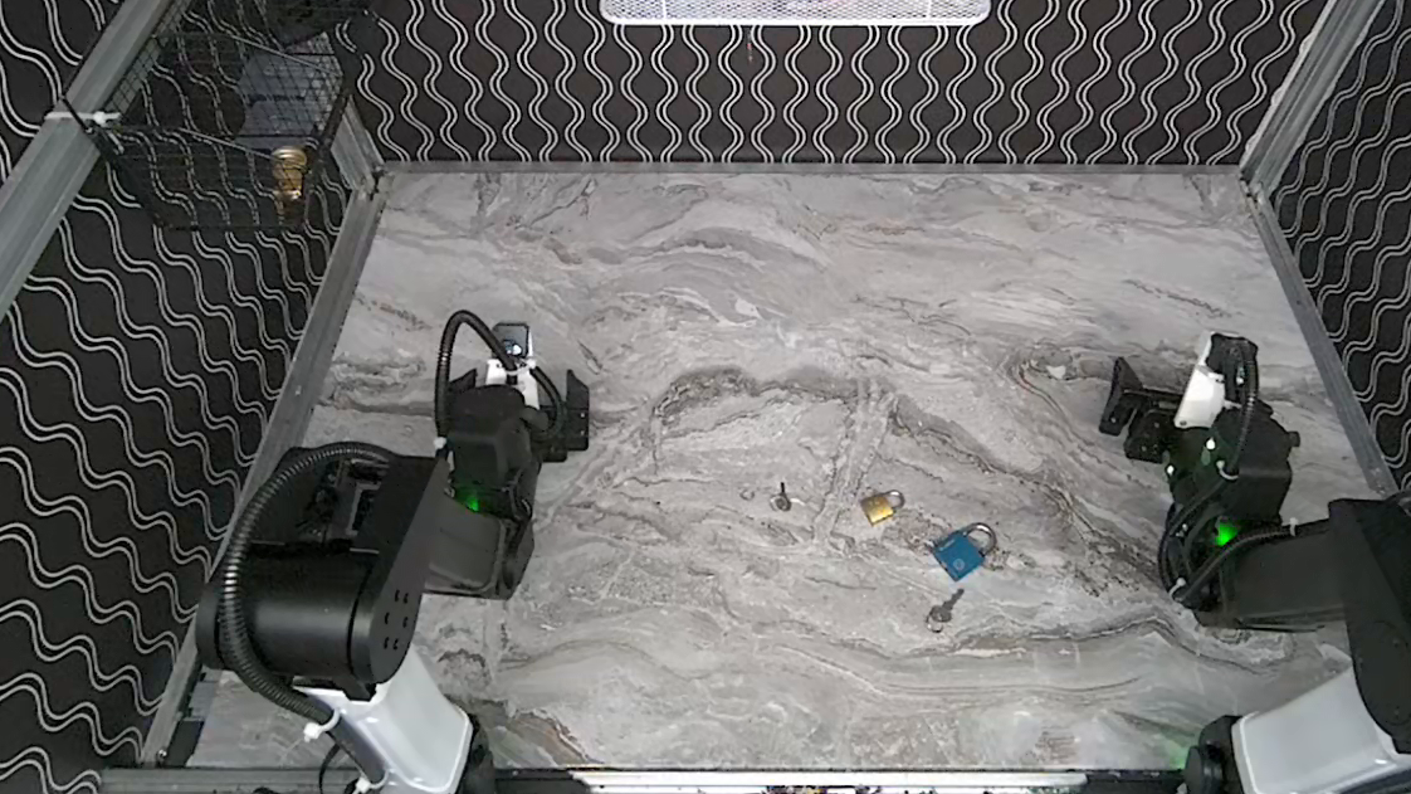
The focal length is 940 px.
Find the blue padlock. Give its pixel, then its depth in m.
(965, 553), 0.899 m
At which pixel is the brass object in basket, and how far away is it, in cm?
(287, 160), 82.2 cm
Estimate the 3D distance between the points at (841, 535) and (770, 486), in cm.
8.7
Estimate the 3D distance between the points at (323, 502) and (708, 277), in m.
0.604
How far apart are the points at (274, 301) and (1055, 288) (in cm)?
89.4
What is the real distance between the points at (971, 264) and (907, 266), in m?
0.076
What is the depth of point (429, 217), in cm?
117.3
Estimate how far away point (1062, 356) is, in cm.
104.4
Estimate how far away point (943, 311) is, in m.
1.087
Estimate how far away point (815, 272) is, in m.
1.117
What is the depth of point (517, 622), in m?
0.866
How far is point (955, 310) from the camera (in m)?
1.089
